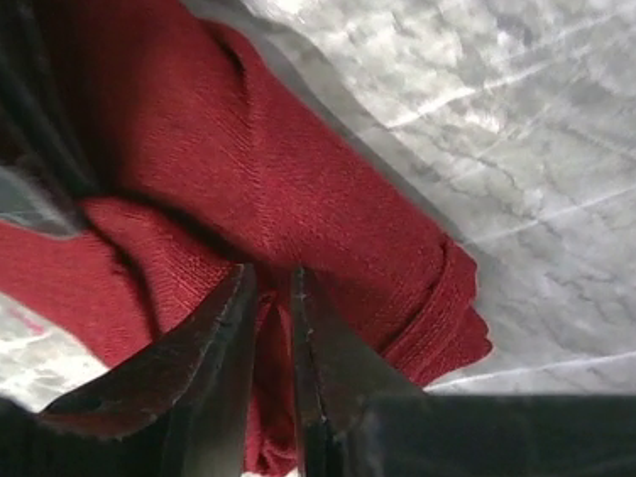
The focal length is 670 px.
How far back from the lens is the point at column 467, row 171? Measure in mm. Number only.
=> 154
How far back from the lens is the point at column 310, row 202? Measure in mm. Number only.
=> 146
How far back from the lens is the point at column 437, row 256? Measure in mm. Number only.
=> 151
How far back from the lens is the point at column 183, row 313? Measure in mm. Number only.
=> 164
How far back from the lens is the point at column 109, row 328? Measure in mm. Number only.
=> 182
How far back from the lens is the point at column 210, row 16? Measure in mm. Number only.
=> 153
